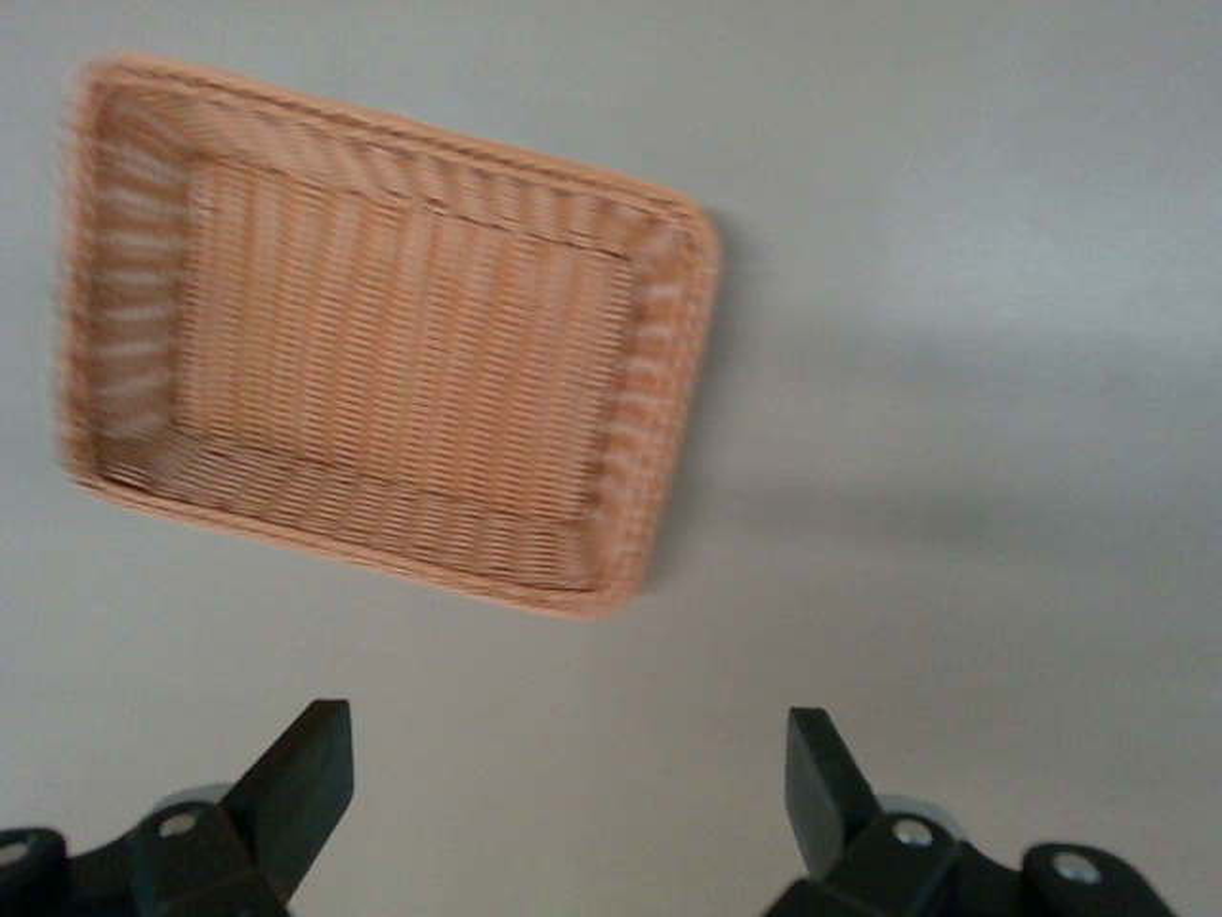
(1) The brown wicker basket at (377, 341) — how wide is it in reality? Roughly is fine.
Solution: 24 centimeters
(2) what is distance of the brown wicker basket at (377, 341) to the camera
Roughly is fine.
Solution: 45 centimeters
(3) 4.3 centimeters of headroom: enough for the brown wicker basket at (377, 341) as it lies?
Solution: Nope
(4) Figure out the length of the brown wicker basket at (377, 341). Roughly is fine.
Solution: 34 centimeters
